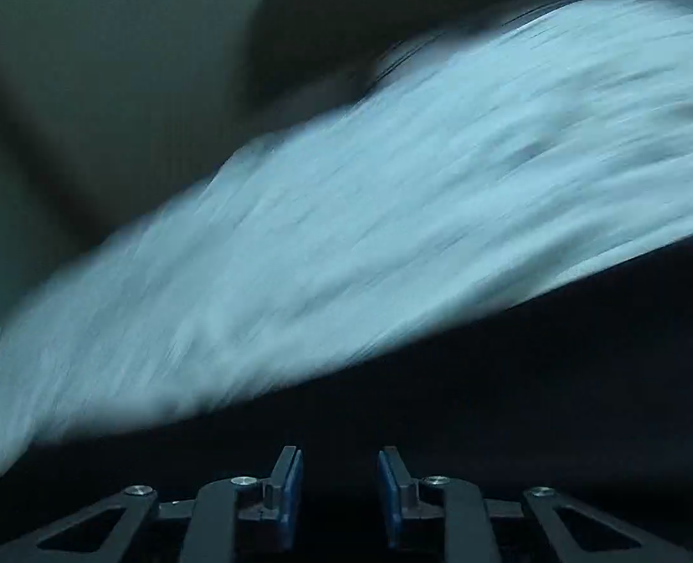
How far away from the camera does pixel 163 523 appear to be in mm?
75

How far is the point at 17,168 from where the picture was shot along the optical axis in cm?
139.6

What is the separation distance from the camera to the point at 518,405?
0.549 ft

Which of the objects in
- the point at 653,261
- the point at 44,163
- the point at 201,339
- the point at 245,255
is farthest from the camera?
the point at 44,163

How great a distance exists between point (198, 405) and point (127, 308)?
273 mm

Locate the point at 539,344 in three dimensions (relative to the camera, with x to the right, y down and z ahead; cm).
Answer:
(8.6, 2.6, 19.9)

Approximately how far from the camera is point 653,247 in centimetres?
20.8

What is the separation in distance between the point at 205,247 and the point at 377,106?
30.2 centimetres

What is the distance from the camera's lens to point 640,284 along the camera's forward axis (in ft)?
0.628

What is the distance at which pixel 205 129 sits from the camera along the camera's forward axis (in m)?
1.464

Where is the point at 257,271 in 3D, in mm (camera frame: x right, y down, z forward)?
(-75, -9, 399)

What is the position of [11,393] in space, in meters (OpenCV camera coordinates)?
(-0.464, 0.138, 0.531)

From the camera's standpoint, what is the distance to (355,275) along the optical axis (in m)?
0.322

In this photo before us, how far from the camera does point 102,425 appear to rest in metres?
0.342

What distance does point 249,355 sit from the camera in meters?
0.307

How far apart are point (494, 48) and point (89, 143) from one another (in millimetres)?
1424

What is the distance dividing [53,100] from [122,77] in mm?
292

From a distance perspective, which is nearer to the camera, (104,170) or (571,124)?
(571,124)

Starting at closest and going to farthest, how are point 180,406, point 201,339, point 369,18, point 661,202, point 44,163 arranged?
1. point 661,202
2. point 180,406
3. point 201,339
4. point 369,18
5. point 44,163

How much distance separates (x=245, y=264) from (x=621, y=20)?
563 millimetres

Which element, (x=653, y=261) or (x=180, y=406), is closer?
(x=653, y=261)

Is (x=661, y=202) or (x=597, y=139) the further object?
(x=597, y=139)

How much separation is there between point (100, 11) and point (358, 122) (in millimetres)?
1228
